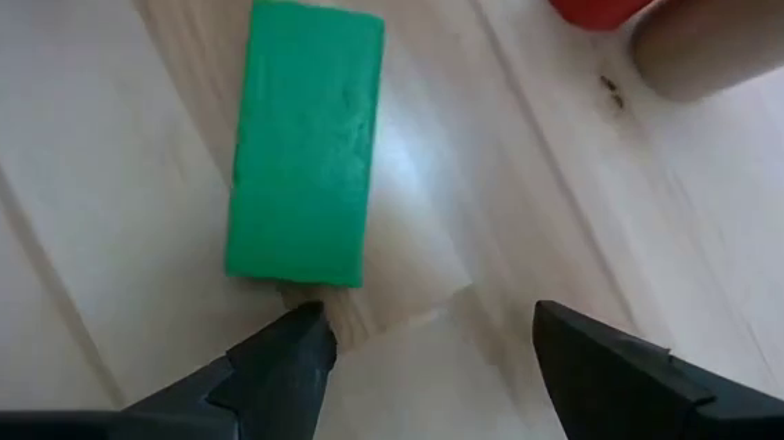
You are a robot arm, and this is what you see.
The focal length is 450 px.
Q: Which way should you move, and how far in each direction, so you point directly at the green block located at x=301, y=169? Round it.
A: left 3 cm, up 4 cm
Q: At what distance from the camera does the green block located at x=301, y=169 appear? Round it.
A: approximately 10 cm
